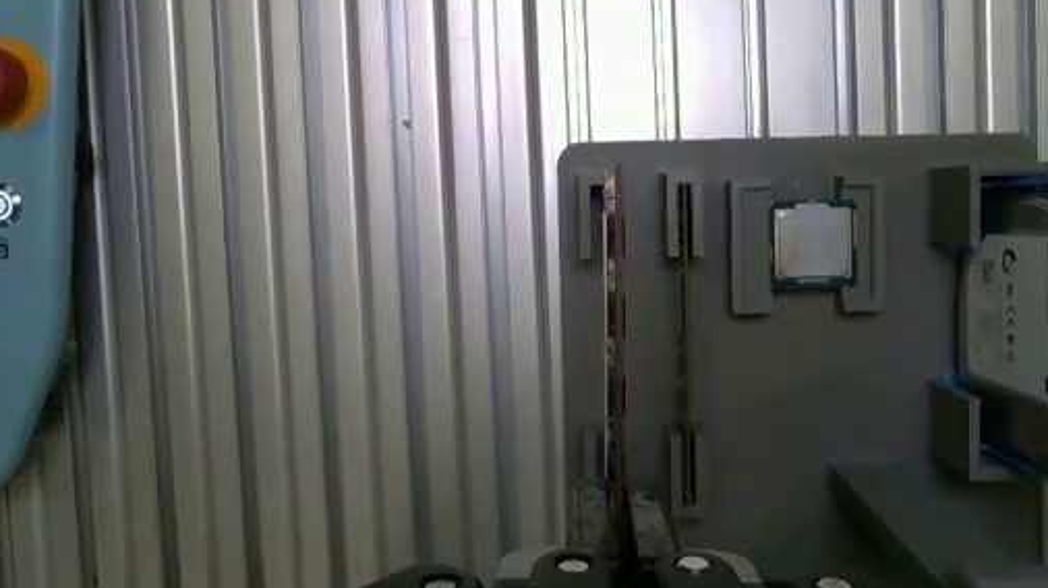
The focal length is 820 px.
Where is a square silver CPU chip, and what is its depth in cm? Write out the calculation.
Position in the image: (810, 230)
Edge pixels: (812, 201), (812, 288)
Size in the image = 288 − 201 = 87 px
Physical size ≈ 3.7 cm
Depth = focal length × physical size / size in the image = 820 × 3.7 / 87 = 34.9 cm
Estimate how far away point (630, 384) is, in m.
0.358
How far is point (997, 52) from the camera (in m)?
0.353
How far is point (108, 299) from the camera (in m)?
0.371
